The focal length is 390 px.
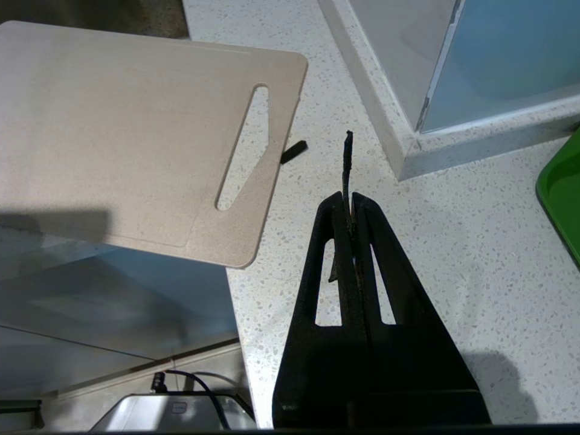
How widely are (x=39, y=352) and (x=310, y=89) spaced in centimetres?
66.2

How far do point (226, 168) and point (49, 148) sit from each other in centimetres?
18.2

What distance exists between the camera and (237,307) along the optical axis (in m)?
0.316

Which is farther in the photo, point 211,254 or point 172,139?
point 172,139

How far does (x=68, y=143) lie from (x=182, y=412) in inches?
27.68

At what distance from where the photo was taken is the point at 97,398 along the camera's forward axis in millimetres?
1150

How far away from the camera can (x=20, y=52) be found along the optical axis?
0.458 metres

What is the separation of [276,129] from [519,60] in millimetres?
215

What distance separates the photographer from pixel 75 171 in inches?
14.99

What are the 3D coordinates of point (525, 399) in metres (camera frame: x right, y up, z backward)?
(0.174, -0.135, -0.273)

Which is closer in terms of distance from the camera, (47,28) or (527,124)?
(527,124)

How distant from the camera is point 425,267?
0.319 metres

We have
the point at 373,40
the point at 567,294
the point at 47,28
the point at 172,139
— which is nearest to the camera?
the point at 567,294

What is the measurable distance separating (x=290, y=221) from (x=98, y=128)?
8.78 inches

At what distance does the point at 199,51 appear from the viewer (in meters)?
0.438

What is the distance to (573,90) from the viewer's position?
31.9 centimetres

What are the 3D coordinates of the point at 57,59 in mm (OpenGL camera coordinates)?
(-263, 179, -448)

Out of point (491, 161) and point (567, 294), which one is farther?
point (491, 161)

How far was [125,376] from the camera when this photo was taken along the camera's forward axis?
116.1 cm

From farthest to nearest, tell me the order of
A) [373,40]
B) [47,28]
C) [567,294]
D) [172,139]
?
[47,28], [172,139], [373,40], [567,294]

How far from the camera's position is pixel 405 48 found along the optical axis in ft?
0.942

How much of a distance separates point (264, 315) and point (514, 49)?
0.872 ft

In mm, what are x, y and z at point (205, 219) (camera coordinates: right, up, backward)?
(-75, -2, -348)
